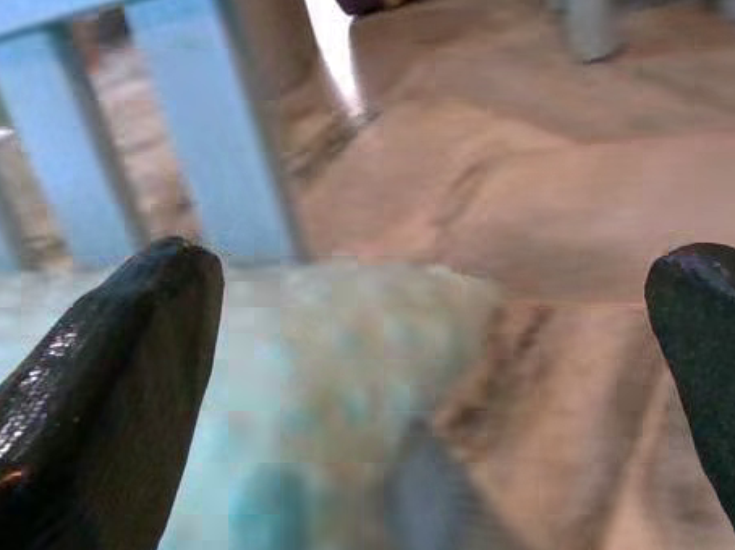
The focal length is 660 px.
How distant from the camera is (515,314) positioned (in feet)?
2.53

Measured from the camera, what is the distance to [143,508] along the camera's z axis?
76 millimetres

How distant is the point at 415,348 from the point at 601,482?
0.43 metres

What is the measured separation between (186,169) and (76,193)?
3.03 inches

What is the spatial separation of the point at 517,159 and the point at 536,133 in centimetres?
7.1

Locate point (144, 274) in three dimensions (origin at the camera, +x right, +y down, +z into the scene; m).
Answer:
(-0.029, 0.000, 0.085)

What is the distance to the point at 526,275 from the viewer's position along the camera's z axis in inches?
31.44

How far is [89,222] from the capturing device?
1.155 feet

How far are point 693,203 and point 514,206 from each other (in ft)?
0.73

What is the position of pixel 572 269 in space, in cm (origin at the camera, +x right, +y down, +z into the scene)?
(24.7, -0.7, 78.6)

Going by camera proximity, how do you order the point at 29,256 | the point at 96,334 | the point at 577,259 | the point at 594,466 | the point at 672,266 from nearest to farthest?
the point at 96,334 → the point at 672,266 → the point at 29,256 → the point at 594,466 → the point at 577,259

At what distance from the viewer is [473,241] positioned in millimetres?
858

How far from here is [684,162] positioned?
2.748 feet

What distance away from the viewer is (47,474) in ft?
0.20

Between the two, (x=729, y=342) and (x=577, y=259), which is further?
(x=577, y=259)

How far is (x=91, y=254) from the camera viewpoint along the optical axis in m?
0.36

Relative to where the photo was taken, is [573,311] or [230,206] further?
[573,311]

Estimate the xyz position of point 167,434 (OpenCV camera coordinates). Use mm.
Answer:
(-24, 19, 82)

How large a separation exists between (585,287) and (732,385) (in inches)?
28.30

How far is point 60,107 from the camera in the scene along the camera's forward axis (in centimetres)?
32.5

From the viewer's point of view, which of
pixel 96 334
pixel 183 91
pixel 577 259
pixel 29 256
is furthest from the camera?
pixel 577 259

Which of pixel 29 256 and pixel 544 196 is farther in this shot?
pixel 544 196

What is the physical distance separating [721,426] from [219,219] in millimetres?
264
